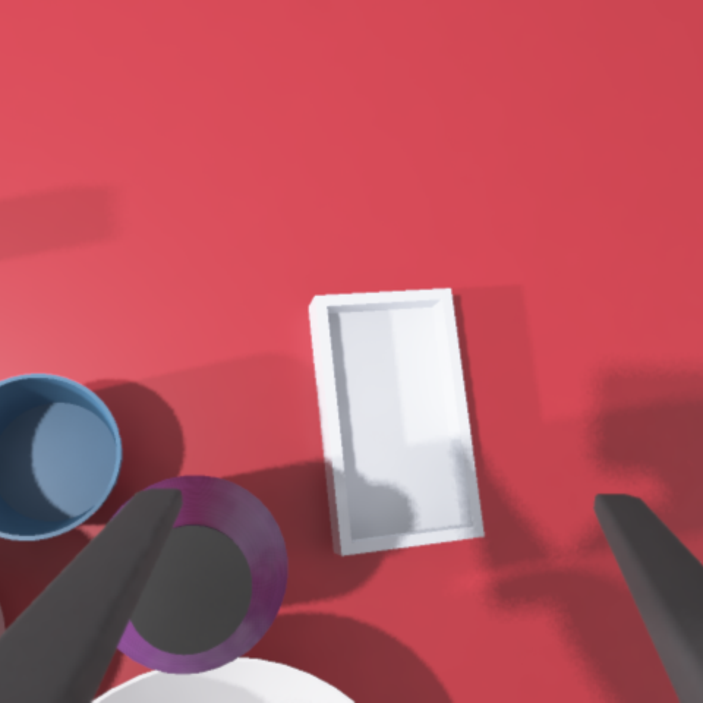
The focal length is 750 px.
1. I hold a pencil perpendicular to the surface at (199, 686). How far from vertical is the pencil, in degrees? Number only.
59
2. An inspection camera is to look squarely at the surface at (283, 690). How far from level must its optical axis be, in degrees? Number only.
30
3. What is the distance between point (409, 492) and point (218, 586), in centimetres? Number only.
17.3
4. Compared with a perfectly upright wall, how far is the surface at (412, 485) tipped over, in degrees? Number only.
90
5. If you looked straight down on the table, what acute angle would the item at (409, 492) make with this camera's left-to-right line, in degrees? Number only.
84
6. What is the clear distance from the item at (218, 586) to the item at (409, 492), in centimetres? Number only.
3.2
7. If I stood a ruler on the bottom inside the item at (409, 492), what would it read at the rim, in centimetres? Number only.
1.6
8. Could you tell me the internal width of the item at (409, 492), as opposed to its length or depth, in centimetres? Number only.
5.5
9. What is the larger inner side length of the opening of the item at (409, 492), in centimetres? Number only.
10.5
